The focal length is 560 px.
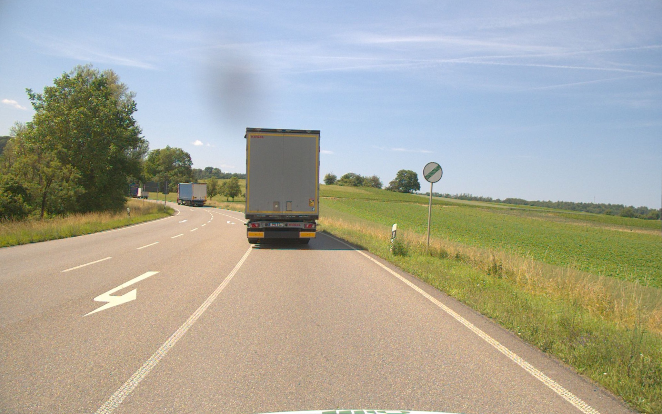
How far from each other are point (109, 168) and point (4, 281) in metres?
42.6

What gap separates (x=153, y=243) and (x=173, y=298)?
12.8 meters

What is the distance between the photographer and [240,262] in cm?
1475

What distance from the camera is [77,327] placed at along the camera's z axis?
6817mm

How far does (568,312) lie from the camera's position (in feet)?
25.3

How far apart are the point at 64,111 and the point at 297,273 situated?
4527 centimetres

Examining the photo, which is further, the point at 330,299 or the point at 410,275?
the point at 410,275

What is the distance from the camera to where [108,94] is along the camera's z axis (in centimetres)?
5544

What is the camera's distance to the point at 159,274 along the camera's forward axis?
39.1 feet

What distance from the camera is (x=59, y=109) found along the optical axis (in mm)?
49550

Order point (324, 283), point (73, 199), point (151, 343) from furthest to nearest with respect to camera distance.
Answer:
point (73, 199)
point (324, 283)
point (151, 343)

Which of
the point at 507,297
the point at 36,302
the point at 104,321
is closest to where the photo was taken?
the point at 104,321

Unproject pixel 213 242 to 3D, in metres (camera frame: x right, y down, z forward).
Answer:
(-4.97, 1.48, 22.45)

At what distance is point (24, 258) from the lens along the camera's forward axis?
48.3 ft

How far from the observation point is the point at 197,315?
769 centimetres

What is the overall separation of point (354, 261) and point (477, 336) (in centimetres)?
891

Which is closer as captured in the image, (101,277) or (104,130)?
(101,277)

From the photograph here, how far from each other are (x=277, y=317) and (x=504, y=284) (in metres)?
5.01

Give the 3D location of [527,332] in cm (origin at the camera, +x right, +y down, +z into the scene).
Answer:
(232, 150, 677)

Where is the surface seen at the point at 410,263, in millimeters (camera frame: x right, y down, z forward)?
(1880, 1441, 14122)

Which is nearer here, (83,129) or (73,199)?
(73,199)

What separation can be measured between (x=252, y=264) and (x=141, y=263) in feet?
9.16

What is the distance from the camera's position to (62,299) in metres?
8.67
